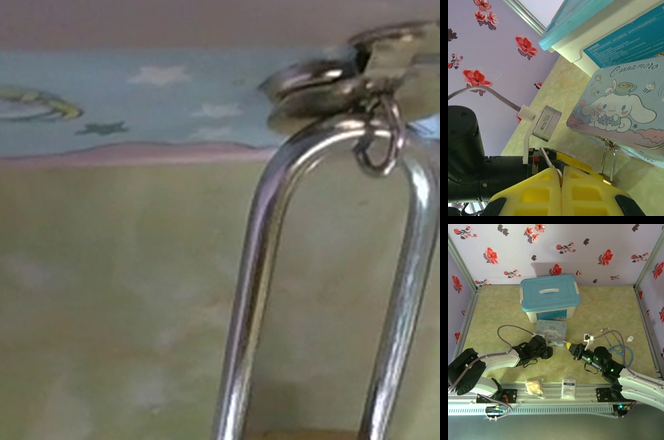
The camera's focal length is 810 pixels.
(1) Does the spot at (289, 90) sit beyond the 0.06 m mark from the camera?
(A) No
(B) Yes
Solution: (B) Yes
(2) Does the spot at (217, 322) sit beyond the 0.28 m mark from the camera?
(A) No
(B) Yes
Solution: (A) No
(3) Does the spot at (311, 78) sit beyond the 0.034 m mark from the camera?
(A) Yes
(B) No
Solution: (A) Yes
(4) Does the spot at (324, 219) sit beyond the 0.08 m mark from the camera?
(A) No
(B) Yes
Solution: (B) Yes
(5) Does the spot at (436, 4) sit beyond the 0.044 m mark from the camera?
(A) Yes
(B) No
Solution: (A) Yes
